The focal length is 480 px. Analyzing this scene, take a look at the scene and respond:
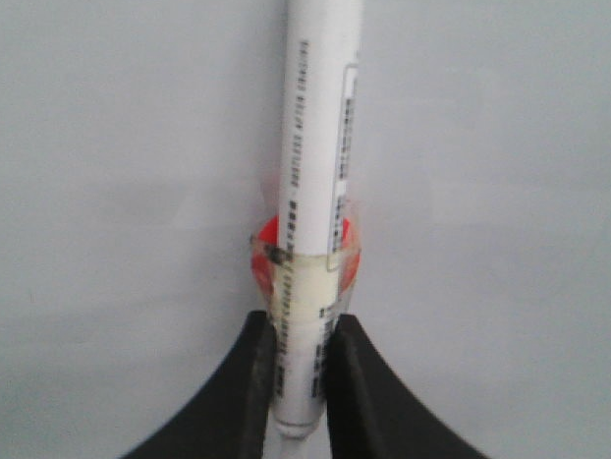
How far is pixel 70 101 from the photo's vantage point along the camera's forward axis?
0.12 metres

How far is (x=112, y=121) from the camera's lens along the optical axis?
122mm

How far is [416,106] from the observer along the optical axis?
0.12 metres

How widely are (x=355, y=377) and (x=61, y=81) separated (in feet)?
0.31

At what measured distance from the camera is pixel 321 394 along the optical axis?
0.384ft

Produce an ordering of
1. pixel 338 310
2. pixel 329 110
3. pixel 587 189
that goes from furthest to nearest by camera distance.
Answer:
pixel 587 189 → pixel 338 310 → pixel 329 110

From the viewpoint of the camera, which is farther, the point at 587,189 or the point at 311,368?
the point at 587,189

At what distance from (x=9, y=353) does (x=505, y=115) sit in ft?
0.56

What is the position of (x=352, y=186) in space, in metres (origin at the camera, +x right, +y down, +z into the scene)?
(0.013, -0.012, 0.134)

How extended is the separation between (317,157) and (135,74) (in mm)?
53

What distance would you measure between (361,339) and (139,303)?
0.08 metres

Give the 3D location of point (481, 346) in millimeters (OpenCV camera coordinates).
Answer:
(56, 37, 157)

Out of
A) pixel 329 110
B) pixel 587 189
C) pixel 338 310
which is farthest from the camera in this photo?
pixel 587 189

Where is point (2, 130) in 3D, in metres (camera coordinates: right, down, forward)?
(-0.076, -0.025, 0.122)

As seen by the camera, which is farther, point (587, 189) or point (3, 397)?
point (3, 397)

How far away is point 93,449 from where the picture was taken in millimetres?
192

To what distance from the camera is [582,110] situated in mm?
123

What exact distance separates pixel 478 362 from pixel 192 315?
0.307 ft

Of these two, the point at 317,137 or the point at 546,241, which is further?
the point at 546,241

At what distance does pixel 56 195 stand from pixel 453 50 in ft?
0.36

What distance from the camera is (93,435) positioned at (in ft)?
0.62

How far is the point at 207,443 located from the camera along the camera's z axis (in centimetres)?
6.6

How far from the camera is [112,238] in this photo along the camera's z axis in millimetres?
140
